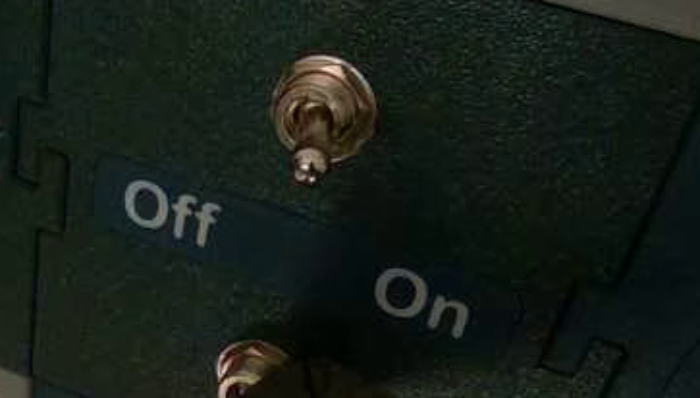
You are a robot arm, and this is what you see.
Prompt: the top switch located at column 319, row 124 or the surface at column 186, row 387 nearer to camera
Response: The top switch located at column 319, row 124

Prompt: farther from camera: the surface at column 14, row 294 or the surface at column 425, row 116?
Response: The surface at column 14, row 294

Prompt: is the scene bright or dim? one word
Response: Dim

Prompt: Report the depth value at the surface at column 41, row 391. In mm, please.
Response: Approximately 169 millimetres

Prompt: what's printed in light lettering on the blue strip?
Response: The words "Off" and "On"

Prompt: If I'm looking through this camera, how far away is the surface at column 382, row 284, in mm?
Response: Approximately 138 millimetres

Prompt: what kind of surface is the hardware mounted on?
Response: It's mounted on a dark green, textured panel.

